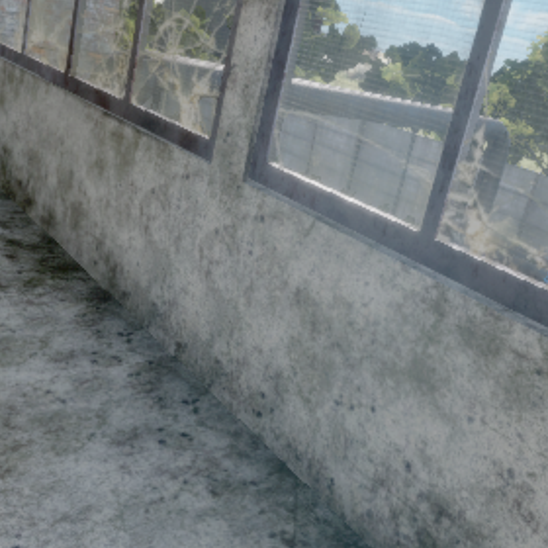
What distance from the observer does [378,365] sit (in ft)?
5.82

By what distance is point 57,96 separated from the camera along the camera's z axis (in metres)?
3.39

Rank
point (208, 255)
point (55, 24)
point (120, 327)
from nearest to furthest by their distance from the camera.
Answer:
1. point (208, 255)
2. point (120, 327)
3. point (55, 24)

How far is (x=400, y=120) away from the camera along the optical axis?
14175 millimetres

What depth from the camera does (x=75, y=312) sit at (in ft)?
9.14

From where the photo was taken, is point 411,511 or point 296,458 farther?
point 296,458

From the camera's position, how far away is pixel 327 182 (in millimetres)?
29718

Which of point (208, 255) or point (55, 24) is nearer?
point (208, 255)

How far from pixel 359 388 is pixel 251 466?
1.57 feet

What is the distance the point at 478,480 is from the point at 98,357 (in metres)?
1.50

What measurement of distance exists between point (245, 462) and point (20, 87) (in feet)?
9.38

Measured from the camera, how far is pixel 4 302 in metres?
2.74

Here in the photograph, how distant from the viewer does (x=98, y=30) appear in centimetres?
1131

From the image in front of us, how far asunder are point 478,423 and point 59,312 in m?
1.87

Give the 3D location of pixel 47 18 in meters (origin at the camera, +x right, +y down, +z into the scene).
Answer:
(-3.92, -4.47, 10.70)

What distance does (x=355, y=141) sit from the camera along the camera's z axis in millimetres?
27980

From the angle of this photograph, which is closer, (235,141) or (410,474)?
(410,474)

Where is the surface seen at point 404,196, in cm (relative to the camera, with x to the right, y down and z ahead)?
(560, -337, 2632)

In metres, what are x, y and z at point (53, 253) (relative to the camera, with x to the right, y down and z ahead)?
(-1.14, -0.12, 3.33)

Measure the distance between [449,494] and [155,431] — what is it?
97 centimetres

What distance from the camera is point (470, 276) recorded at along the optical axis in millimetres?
1551

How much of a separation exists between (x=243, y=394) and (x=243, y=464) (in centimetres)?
27

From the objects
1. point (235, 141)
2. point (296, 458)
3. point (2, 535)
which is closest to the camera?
point (2, 535)
